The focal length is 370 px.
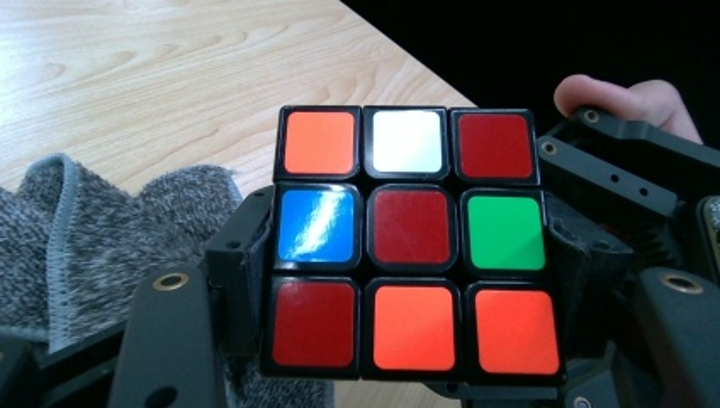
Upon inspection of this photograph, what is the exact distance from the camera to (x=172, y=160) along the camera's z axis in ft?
0.77

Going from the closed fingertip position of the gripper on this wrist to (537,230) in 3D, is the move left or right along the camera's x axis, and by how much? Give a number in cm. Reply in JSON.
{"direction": "right", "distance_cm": 2.8}

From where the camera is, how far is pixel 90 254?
0.14m

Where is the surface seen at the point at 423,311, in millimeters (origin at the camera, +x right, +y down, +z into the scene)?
(13, 21, 73)

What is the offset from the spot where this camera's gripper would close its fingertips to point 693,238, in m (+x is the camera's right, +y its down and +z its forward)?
(0.096, 0.003, 0.002)

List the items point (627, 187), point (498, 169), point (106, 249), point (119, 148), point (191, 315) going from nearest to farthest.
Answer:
1. point (191, 315)
2. point (498, 169)
3. point (627, 187)
4. point (106, 249)
5. point (119, 148)

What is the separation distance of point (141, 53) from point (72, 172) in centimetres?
18.1

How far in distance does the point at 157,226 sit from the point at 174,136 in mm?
106

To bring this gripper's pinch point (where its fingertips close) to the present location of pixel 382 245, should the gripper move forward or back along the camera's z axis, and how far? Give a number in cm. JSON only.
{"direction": "back", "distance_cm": 3.5}

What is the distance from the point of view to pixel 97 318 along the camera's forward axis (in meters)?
0.13

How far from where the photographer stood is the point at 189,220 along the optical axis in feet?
0.57

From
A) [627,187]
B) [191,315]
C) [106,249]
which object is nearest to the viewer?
[191,315]

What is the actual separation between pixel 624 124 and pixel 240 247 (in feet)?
0.43

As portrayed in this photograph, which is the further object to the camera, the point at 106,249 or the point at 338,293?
the point at 106,249

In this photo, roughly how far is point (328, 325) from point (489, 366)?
32mm

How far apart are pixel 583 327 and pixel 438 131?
51 millimetres

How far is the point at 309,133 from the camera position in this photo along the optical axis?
0.09 m

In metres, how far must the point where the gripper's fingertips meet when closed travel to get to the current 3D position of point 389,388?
0.13

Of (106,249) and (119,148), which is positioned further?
(119,148)

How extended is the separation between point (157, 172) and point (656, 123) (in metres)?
0.25

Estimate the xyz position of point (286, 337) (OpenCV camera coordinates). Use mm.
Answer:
(-15, 26, 73)

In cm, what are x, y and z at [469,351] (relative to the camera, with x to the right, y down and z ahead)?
(2.1, 2.8, 7.1)

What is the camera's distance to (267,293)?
76mm

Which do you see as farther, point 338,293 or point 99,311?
point 99,311

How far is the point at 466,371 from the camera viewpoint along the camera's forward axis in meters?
0.07

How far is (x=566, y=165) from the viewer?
0.400ft

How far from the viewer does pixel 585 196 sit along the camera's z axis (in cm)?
12.6
